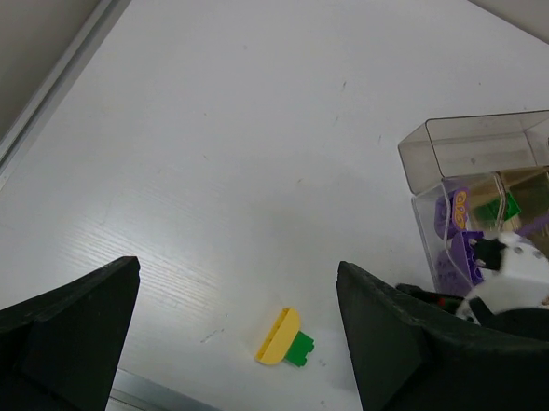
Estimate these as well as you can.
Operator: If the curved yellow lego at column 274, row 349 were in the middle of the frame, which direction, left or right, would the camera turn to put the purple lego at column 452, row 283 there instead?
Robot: right
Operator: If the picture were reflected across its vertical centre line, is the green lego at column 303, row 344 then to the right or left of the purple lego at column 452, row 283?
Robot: right
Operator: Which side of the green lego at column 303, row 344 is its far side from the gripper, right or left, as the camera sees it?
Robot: right
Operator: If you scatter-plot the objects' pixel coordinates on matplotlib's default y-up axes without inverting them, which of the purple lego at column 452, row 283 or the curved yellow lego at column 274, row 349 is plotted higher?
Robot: the curved yellow lego
